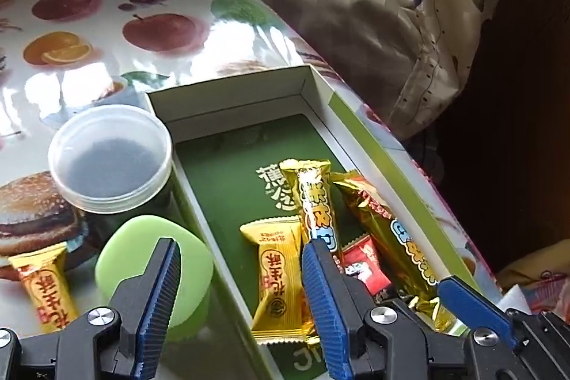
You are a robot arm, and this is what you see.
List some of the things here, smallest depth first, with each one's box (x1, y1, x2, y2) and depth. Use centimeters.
- green plastic container: [95, 215, 214, 341], 14.3 cm
- yellow candy wrapper: [9, 242, 78, 333], 17.0 cm
- clear plastic container: [48, 105, 173, 224], 18.0 cm
- yellow candy wrapper: [240, 217, 315, 344], 18.4 cm
- yellow candy wrapper: [331, 171, 455, 332], 20.0 cm
- red candy: [343, 234, 392, 297], 21.2 cm
- yellow candy wrapper: [279, 159, 343, 269], 23.5 cm

